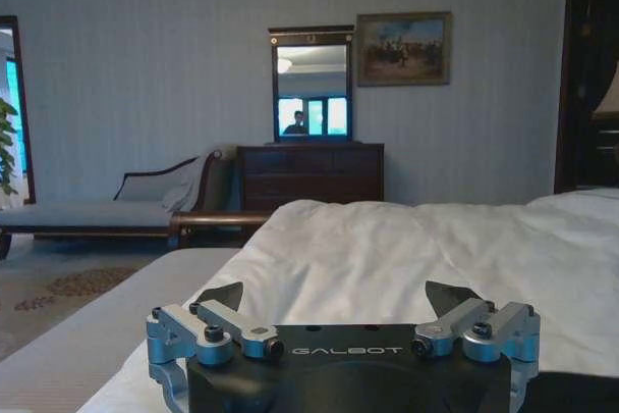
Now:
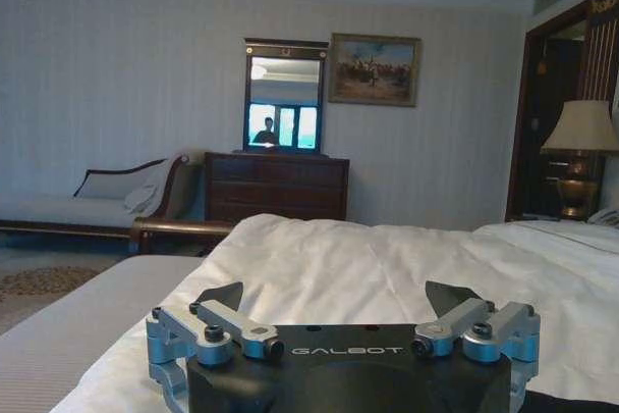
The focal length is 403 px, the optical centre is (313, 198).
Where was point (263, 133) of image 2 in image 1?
[293, 125]
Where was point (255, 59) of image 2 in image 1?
[280, 49]
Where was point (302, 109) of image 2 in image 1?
[332, 99]
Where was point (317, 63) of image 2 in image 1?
[343, 48]
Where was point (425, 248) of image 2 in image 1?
[477, 222]
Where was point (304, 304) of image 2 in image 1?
[357, 283]
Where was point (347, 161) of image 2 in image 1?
[381, 145]
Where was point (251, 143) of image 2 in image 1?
[282, 134]
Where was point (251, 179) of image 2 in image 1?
[285, 171]
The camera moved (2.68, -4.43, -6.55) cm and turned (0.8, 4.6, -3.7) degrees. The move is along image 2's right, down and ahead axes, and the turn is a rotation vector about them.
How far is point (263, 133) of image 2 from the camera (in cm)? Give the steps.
Same point in image 1: (293, 125)
Lens distortion: small
Without the rotation = (293, 125) rotated by (-0.8, -4.6, 3.7) degrees = (265, 128)
Disparity in y = 128 - 133 = -5 px, too small to triangulate
Estimated depth ≈ 363.8 cm
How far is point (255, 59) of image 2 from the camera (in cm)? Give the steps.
Same point in image 1: (280, 49)
Lens distortion: small
Without the rotation = (280, 49) rotated by (-0.8, -4.6, 3.7) degrees = (257, 51)
Disparity in y = 51 - 59 = -8 px, too small to triangulate
Estimated depth ≈ 355.7 cm
